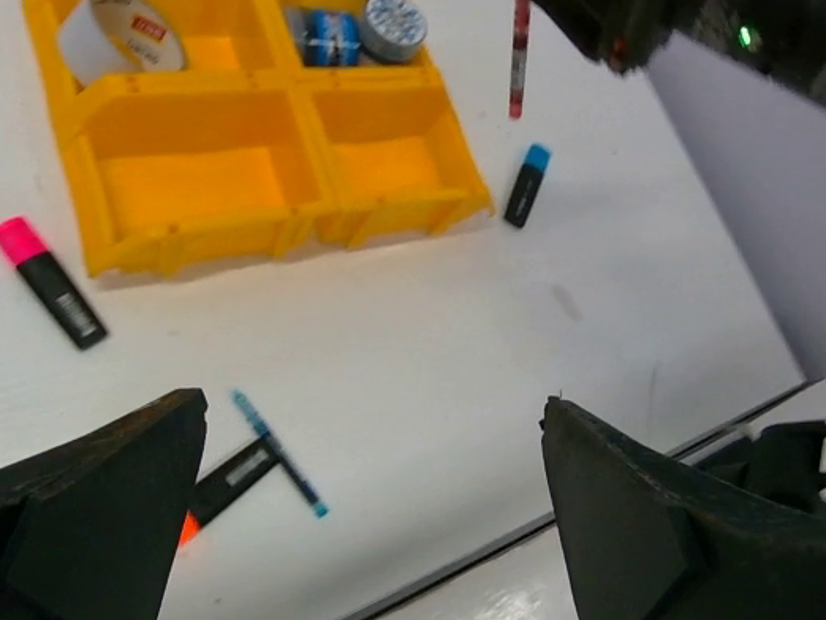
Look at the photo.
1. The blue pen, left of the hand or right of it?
Confirmed: left.
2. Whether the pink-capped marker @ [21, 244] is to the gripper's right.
no
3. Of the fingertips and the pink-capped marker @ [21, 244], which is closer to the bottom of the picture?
The fingertips are closer to the bottom edge than the pink-capped marker @ [21, 244].
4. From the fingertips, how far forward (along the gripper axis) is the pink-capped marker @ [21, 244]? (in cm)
Around 24.2cm to go.
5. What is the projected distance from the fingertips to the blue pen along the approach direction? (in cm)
Something like 17.8cm.
